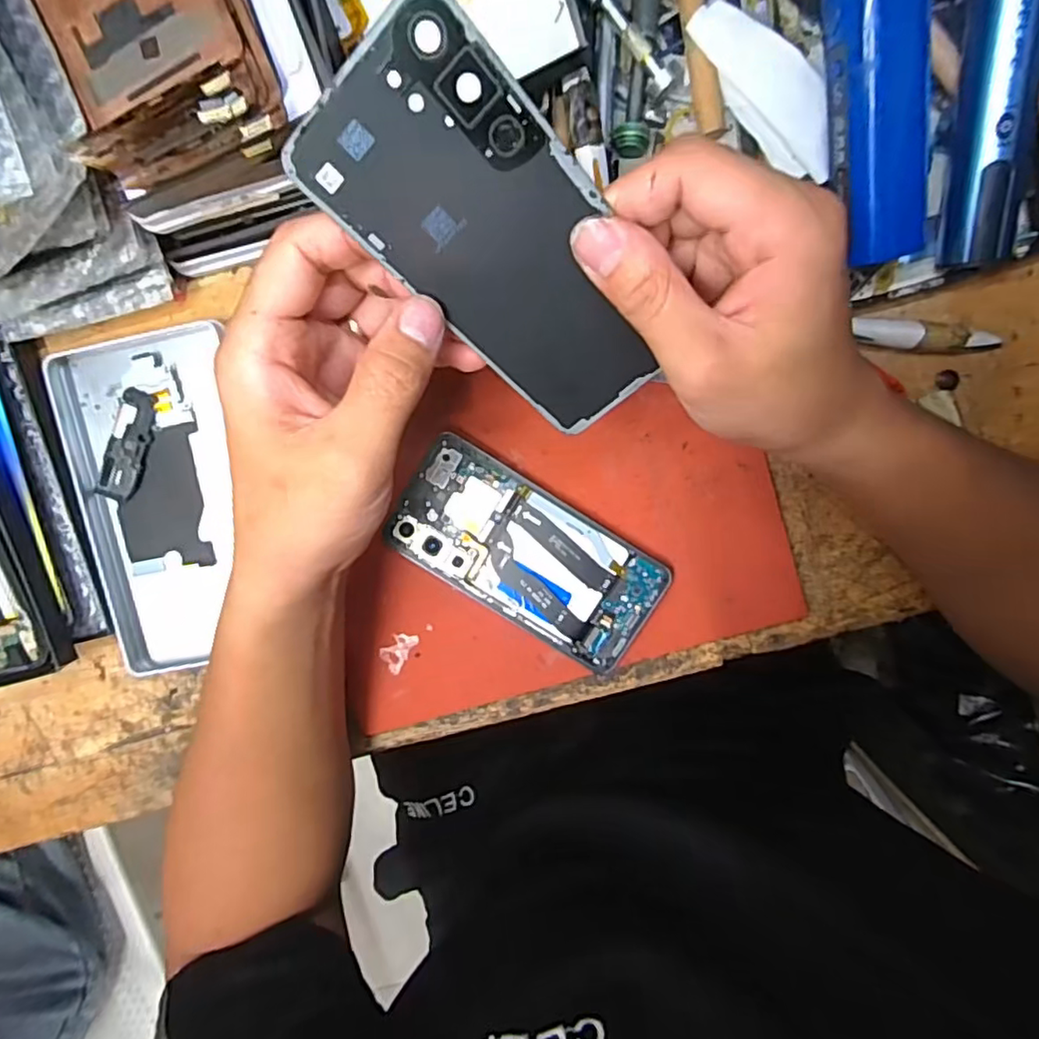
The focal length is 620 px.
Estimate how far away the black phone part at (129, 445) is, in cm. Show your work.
Edge pixels: (144, 391), (113, 500)
Real size across the line of sight ≈ 6.3 cm
Size in pixels = √((144 - 113)² + (500 - 391)²) = 113 px
Distance from the camera = focal length × real size / size in pixels = 620 × 6.3 / 113 = 34.6 cm
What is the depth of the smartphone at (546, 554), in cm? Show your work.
Edge pixels: (408, 483), (640, 630)
Real size across the line of sight ≈ 14.7 cm
Size in pixels = √((640 - 408)² + (630 - 483)²) = 275 px
Distance from the camera = focal length × real size / size in pixels = 620 × 14.7 / 275 = 33.1 cm
